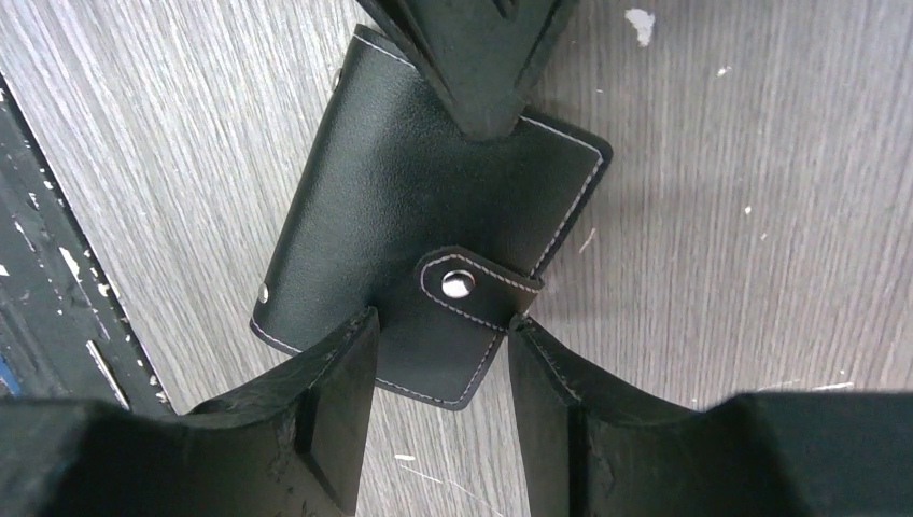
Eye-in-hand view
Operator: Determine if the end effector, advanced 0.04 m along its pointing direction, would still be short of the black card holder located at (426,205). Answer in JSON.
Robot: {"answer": false}
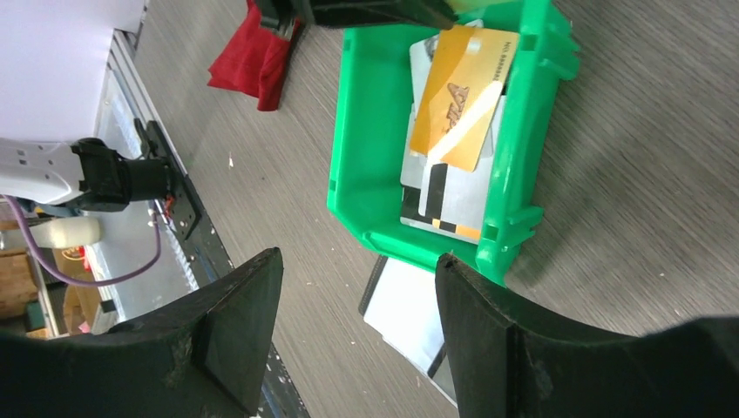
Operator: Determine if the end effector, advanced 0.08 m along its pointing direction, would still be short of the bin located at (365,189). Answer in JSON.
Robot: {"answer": true}
